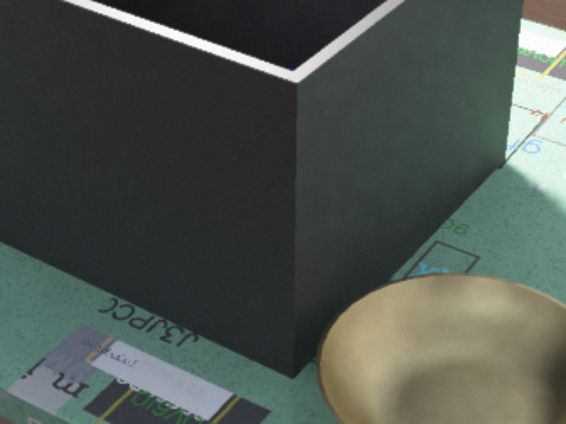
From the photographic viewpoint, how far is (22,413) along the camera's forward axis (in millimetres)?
887

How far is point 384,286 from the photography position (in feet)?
2.968

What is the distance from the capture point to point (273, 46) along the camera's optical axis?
1.160 m

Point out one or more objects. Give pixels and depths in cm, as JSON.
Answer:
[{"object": "bowl", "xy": [467, 379], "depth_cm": 88.7}]

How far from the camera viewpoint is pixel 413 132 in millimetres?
919

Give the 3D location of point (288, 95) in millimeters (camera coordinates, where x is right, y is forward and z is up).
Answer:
(3, 769, 65)

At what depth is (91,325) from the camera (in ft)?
3.057

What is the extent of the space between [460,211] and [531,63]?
0.234 meters

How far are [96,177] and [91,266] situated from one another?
8.0 cm

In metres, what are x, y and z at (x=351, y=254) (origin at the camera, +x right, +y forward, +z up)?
(0.044, 0.902, -0.028)

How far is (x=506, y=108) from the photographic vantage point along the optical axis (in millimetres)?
1054

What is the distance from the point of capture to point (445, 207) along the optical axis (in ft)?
3.335

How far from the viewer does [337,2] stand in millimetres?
1097
